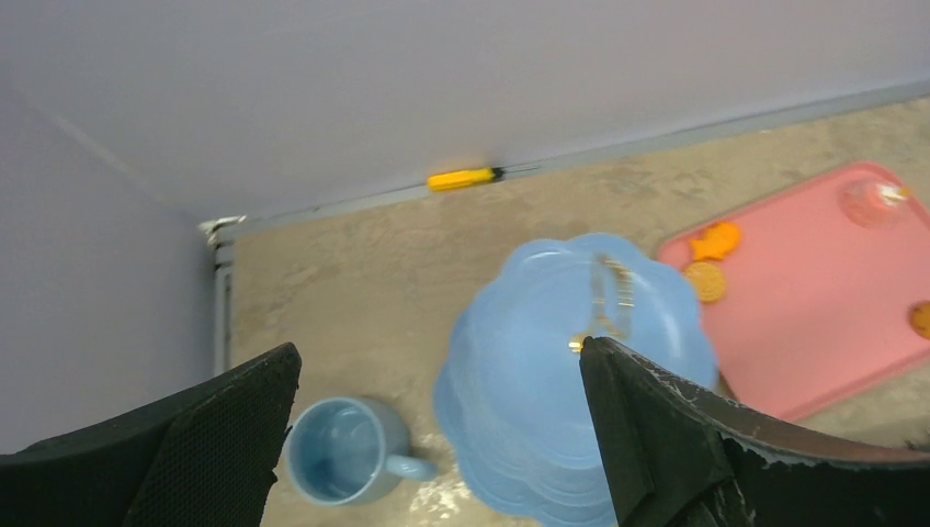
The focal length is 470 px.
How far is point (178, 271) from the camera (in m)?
0.56
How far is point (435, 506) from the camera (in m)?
0.47
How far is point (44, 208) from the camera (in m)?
0.40
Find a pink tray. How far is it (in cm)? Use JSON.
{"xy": [812, 335], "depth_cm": 49.7}
